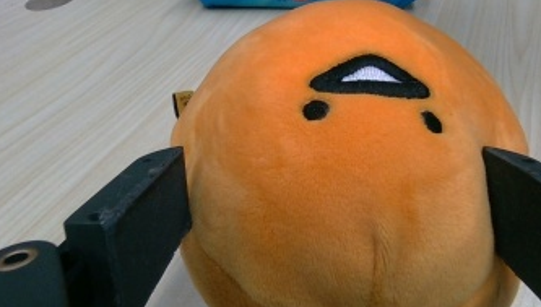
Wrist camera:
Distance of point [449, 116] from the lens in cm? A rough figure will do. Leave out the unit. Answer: 8
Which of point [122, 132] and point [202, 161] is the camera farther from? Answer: point [122, 132]
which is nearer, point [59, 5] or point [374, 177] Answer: point [374, 177]
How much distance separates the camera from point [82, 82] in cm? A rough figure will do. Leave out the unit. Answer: 28
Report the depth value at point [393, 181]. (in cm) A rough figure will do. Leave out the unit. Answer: 7
